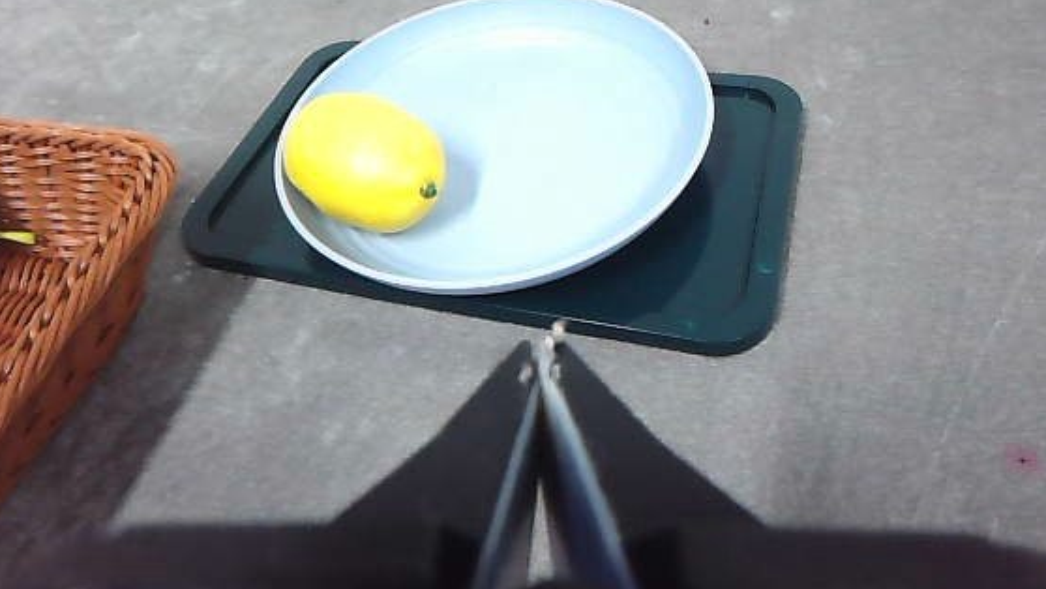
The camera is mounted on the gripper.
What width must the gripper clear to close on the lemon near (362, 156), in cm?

7 centimetres

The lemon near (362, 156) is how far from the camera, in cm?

34 centimetres

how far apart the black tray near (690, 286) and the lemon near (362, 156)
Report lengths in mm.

142 millimetres

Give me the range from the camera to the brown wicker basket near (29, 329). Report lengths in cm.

28 centimetres

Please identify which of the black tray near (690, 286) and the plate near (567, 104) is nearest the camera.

The black tray

